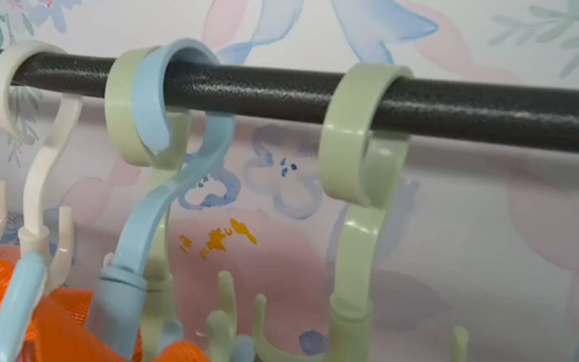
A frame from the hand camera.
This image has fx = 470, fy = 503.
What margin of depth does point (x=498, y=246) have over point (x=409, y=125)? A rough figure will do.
220 mm
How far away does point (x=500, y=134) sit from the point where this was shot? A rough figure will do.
148 mm
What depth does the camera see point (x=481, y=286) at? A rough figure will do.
379 mm
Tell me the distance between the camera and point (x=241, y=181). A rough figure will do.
396 mm
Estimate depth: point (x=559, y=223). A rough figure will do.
358 mm
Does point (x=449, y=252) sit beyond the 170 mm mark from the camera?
Yes
